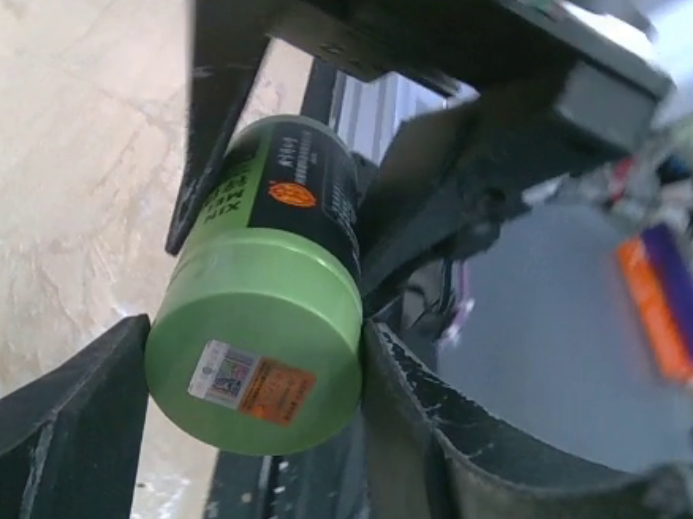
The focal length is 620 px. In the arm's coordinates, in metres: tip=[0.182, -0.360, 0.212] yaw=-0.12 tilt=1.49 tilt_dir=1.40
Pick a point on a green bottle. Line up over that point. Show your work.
Green bottle: pixel (252, 348)
Going straight down, the gripper lands at: (254, 336)
Gap right in the image ≈ -0.008 m
Gap up in the image ≈ -0.011 m
Image right, in the arm's axes = (cos(yaw), sin(yaw)) = (cos(-0.12), sin(-0.12)) = (0.993, -0.120)
Image up, in the arm's axes = (-sin(yaw), cos(yaw)) = (0.120, 0.993)
Move = gap right × image right + gap up × image up = -0.008 × (0.993, -0.120) + (-0.011) × (0.120, 0.993) = (-0.009, -0.010) m
Target = tip + move = (0.182, -0.360) + (-0.009, -0.010) = (0.173, -0.370) m
Length of the move = √((-0.009)² + (-0.010)²) = 0.013 m
Lined up before the move (within 0.02 m)? 0.013 < 0.02, so yes
